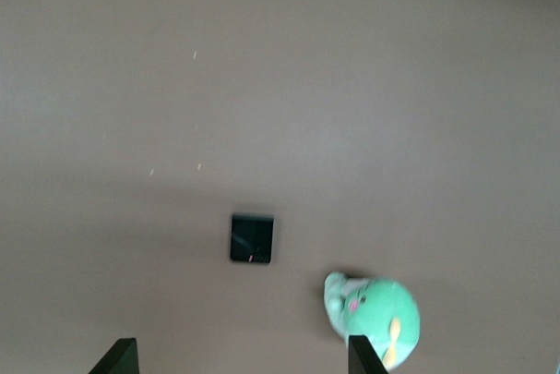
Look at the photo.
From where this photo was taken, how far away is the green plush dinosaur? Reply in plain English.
In this image, the depth of the green plush dinosaur is roughly 46.7 centimeters.
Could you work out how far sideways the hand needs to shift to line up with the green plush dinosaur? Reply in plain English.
Laterally, the green plush dinosaur lies away from the gripper tips by 15.8 centimeters right.
